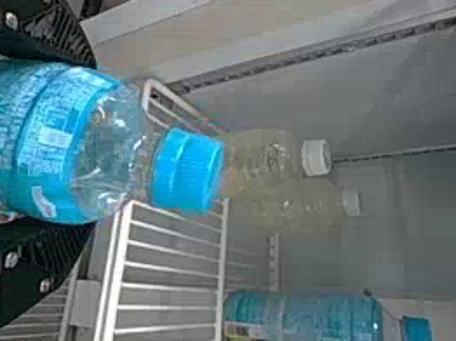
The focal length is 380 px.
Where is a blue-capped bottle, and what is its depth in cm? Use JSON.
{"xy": [32, 134], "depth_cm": 13.3}
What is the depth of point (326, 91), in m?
0.381
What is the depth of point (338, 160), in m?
0.572
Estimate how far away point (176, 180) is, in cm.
15.2
